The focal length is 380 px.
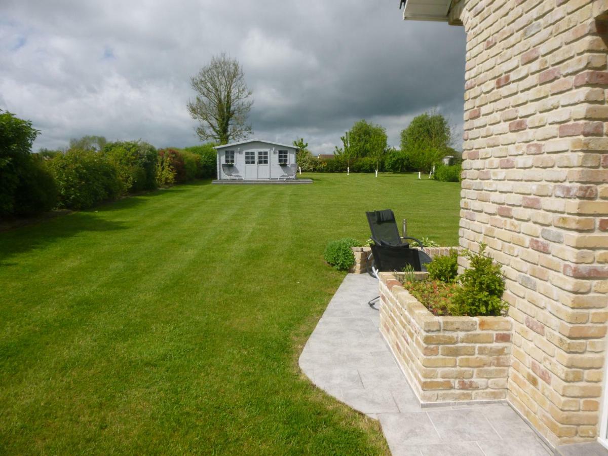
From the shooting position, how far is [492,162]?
10.6ft

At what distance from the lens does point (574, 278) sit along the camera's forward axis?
2.26 meters

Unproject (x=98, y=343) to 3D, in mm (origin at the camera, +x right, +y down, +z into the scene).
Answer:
(-2191, 1231, 4000)

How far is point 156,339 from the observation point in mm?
4117

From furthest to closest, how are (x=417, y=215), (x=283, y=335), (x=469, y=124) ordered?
(x=417, y=215) > (x=283, y=335) > (x=469, y=124)

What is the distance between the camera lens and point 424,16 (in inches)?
176

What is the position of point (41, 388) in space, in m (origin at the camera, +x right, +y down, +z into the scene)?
(-2.24, 1.37, 3.21)

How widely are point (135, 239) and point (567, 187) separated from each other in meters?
8.80

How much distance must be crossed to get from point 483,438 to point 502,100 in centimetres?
256

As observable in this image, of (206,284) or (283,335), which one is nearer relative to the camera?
(283,335)

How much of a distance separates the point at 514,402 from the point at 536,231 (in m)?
1.37

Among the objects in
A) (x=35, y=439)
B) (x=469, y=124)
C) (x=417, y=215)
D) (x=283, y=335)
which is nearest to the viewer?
(x=35, y=439)

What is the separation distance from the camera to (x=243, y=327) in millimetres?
4516

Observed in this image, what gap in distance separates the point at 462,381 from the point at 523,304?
76 centimetres

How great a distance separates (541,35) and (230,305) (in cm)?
444

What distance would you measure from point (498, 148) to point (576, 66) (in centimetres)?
93

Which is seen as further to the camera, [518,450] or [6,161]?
[6,161]

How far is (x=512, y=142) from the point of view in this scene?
2.93 metres

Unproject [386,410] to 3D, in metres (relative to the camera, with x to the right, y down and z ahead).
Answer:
(0.64, 1.42, 2.92)

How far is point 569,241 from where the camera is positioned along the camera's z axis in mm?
2279

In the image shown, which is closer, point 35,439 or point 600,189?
point 600,189

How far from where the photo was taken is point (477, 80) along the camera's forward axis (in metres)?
3.48

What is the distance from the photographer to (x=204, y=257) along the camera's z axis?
7.68 m
